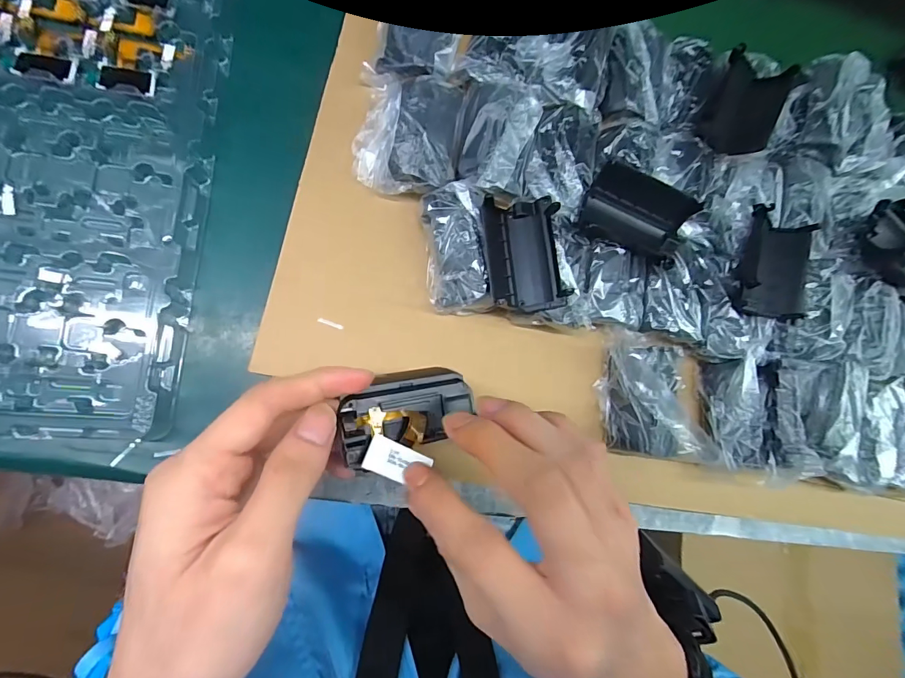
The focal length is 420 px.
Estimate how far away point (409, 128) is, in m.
0.26
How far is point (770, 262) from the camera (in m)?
0.28
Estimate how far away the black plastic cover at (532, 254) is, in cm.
25.9
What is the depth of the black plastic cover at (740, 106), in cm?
29.9
